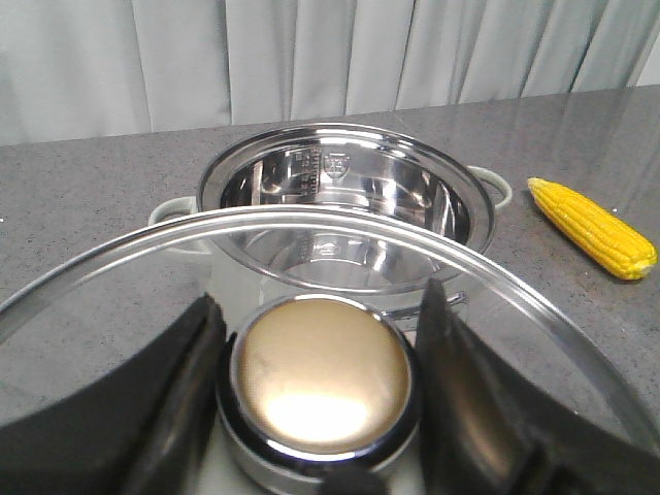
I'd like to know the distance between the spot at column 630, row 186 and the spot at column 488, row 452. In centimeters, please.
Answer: 75.2
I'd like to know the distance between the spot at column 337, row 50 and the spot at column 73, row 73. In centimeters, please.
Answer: 36.9
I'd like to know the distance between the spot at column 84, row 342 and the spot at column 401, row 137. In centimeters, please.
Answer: 32.9
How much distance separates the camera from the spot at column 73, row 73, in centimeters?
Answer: 65.9
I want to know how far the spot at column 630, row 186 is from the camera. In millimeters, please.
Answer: 714
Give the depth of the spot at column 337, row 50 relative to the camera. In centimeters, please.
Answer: 77.5
